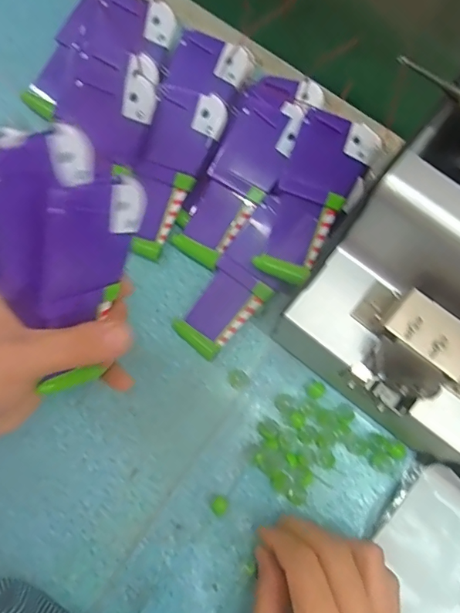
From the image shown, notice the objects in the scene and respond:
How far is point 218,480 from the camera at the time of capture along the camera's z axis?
0.310 meters

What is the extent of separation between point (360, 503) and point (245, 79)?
31.2 cm

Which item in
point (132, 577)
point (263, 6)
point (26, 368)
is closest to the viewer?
point (26, 368)

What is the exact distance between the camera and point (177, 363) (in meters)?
0.327

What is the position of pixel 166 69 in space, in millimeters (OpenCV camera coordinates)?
(-45, -168, 332)

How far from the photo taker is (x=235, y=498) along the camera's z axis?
30.9 centimetres

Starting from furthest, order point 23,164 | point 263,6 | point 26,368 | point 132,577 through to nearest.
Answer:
1. point 263,6
2. point 132,577
3. point 26,368
4. point 23,164

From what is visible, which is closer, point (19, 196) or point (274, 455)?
point (19, 196)

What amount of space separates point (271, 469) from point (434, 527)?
0.358 feet

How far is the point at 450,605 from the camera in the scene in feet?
0.953

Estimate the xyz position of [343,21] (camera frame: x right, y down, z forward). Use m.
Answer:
(0.202, -0.507, 0.830)

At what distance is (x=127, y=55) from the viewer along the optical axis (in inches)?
12.84

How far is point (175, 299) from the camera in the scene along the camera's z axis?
340 millimetres

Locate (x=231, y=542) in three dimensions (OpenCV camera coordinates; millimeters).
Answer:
(1, 153, 303)

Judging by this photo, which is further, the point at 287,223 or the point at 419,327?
the point at 287,223

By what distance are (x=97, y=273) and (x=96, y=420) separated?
5.09 inches

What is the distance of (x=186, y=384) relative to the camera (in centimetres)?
32.4

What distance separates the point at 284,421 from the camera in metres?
0.319

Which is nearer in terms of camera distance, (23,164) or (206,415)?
(23,164)

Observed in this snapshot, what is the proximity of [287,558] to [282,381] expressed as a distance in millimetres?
110

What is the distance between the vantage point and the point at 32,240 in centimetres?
21.1

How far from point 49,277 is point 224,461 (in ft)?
0.559

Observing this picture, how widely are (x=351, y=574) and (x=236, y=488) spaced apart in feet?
0.296
